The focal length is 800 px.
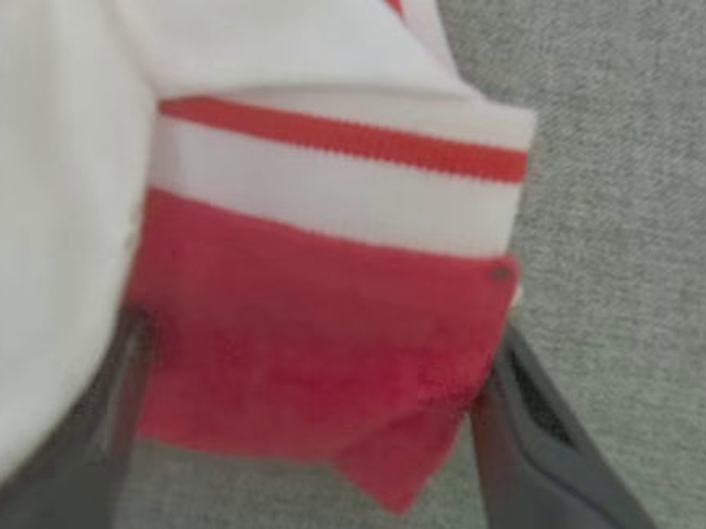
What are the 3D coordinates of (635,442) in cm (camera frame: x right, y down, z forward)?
(4.0, 2.6, 11.4)

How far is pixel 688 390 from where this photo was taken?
0.382 ft

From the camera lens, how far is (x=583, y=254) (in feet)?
0.39

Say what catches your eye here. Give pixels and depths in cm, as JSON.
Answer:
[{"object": "jersey", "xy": [298, 348], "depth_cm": 9.6}]

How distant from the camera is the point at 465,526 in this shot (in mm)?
110

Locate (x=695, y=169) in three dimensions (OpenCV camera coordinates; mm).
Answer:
(52, -14, 122)

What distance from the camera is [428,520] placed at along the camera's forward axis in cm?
11.0

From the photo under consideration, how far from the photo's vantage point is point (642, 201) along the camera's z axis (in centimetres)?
12.0

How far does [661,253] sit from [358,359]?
0.173 feet

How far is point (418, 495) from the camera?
0.11 metres

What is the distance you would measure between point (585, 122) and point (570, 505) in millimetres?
66

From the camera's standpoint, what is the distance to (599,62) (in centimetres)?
12.4

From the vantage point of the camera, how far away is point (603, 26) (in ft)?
0.41
